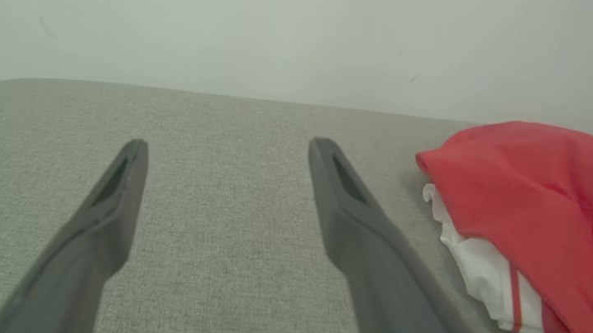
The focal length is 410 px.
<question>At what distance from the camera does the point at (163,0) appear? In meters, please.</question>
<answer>About 0.555 meters.</answer>
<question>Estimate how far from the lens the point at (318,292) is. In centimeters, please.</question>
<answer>About 24.5 centimeters.</answer>
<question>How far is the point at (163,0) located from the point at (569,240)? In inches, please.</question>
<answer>About 21.5 inches.</answer>
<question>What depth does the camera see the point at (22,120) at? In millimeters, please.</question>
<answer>About 342 millimeters.</answer>
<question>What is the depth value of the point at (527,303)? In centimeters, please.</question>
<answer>About 24.0 centimeters.</answer>
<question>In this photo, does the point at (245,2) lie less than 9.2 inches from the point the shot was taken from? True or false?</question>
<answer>False.</answer>
